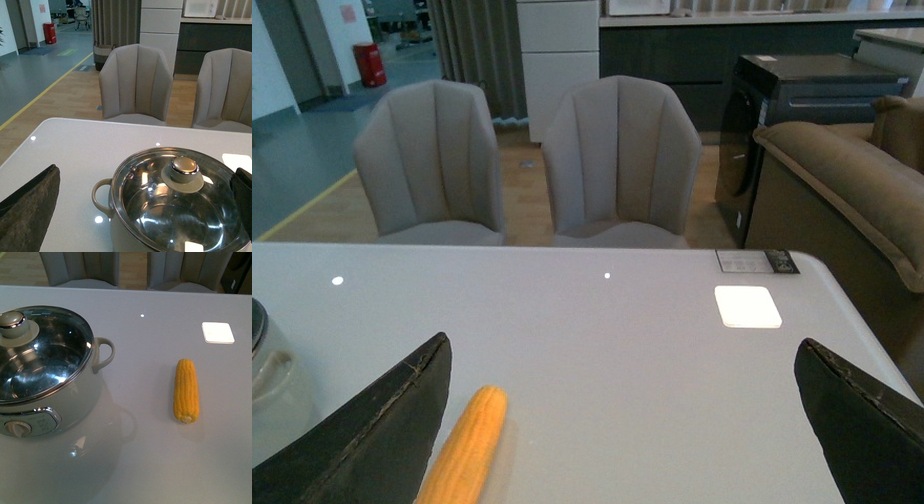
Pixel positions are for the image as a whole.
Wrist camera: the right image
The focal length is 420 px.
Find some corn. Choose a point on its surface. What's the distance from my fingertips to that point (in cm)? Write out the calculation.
Where the fingertips would meet: at (621, 350), depth ~ 10.0 cm
Corn: at (464, 449), depth ~ 38.9 cm
Forward = object depth - fingertip depth = 38.9 - 10.0 = 28.9 cm
Right of the fingertips ~ -12.4 cm
Down from the fingertips ~ 15.8 cm
Total distance = sqrt(forward**2 + right**2 + down**2) = sqrt(28.9**2 + (-12.4)**2 + 15.8**2) = 35.2 cm
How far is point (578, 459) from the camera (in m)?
0.44
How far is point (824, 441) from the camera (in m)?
0.09
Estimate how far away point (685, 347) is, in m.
0.59
